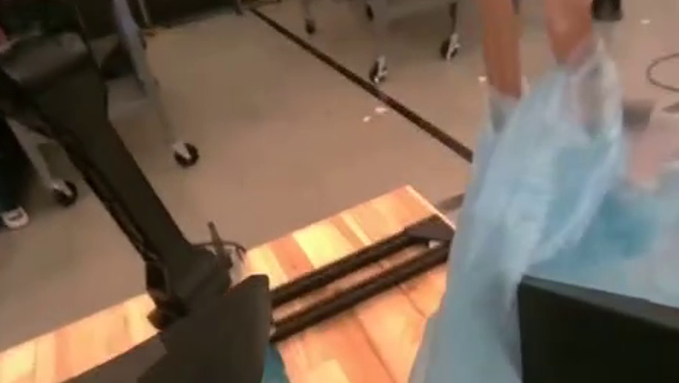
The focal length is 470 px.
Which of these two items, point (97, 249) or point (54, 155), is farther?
point (54, 155)

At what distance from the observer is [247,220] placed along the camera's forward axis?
2.010m

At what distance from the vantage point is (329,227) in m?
0.773

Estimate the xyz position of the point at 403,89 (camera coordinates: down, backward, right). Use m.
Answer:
(-0.602, -2.845, 0.382)

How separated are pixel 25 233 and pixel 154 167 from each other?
2.103 ft

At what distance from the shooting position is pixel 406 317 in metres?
0.614

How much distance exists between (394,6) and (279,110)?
97.2 cm

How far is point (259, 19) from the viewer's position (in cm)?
415.8

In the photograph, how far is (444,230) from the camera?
71.1 centimetres

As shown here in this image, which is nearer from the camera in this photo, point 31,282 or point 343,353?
point 343,353

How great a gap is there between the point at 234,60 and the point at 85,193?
1.578 meters

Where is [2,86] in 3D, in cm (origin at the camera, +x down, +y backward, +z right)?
(-8.1, -36.5, -26.2)

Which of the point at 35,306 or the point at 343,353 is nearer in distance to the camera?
the point at 343,353

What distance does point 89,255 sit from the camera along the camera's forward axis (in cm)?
192.3

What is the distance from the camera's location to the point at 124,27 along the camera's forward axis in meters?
2.046

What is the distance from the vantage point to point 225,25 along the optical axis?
4.098 metres

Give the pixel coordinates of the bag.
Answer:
(554, 208)

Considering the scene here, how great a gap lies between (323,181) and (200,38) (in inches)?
93.48
